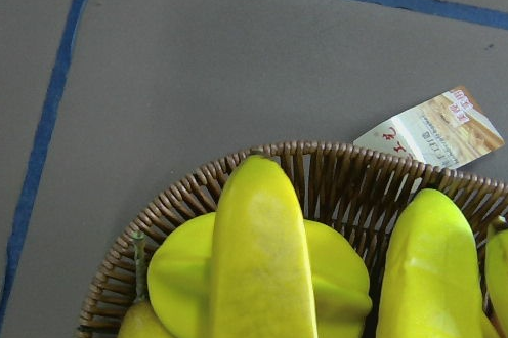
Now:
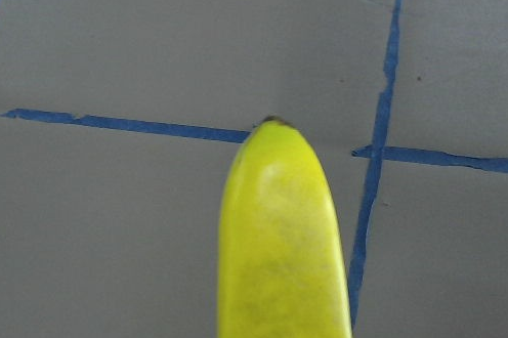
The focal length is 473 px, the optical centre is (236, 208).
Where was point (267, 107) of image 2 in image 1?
out of view
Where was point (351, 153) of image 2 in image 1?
out of view
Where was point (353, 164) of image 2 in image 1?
out of view
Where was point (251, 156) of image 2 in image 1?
moved
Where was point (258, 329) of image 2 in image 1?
moved
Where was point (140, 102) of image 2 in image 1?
out of view
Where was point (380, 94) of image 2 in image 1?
out of view
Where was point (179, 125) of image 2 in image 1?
out of view
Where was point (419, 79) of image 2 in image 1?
out of view
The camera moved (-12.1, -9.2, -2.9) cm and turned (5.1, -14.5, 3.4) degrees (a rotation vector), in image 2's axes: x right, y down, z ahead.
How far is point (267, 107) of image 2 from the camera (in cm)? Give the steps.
In image 1: out of view, so can't triangulate
Depth ~ 37.8 cm
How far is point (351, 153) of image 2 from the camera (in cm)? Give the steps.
In image 1: out of view, so can't triangulate
Depth ~ 35.2 cm
